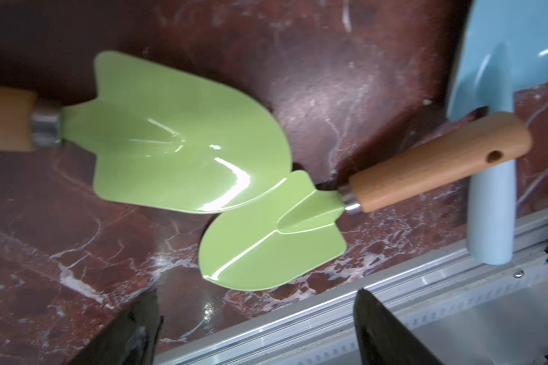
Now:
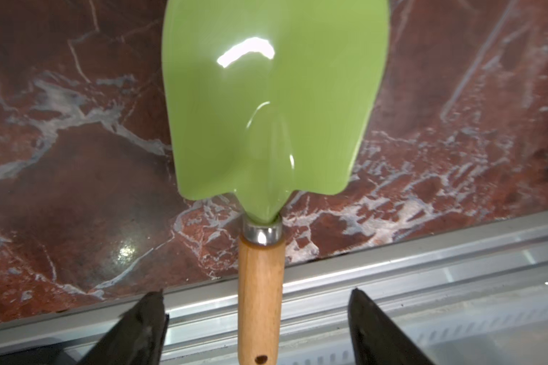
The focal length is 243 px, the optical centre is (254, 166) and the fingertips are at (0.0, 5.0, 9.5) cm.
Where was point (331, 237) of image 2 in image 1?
[321, 283]
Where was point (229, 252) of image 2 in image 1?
[259, 304]
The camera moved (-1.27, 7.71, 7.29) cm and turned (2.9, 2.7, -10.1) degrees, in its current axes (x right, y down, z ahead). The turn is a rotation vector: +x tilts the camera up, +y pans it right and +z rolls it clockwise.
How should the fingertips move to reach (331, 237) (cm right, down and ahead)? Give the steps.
In image 1: (321, 283)
Lens distortion: small, but non-square pixels can throw off triangulation
Estimated depth ~ 13.6 cm
Right of the camera ~ 4.3 cm
Down from the camera ~ 3.7 cm
Offset = (right, down, depth) - fingertips = (4.3, 3.7, 13.6) - (0.0, 5.0, 9.5) = (4.3, -1.3, 4.1) cm
Would the fingertips close on that exact spot? no
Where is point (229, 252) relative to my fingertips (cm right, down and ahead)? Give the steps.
In image 1: (259, 304)
Lens distortion: small, but non-square pixels can throw off triangulation
Estimated depth ~ 13.3 cm
Right of the camera ~ -1.4 cm
Down from the camera ~ 4.4 cm
Offset = (right, down, depth) - fingertips = (-1.4, 4.4, 13.3) - (0.0, 5.0, 9.5) = (-1.4, -0.6, 3.8) cm
Would the fingertips close on that exact spot? no
